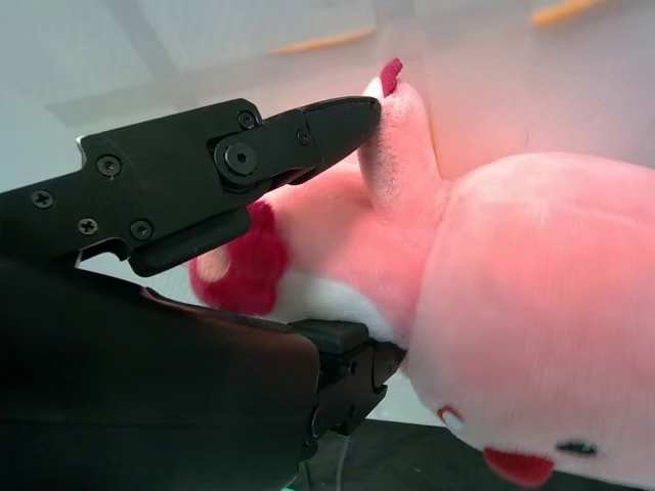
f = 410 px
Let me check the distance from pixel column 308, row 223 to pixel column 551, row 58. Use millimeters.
About 88 millimeters
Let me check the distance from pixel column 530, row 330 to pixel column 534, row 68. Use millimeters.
About 80 millimeters
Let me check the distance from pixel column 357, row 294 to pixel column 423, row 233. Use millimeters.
About 26 millimeters
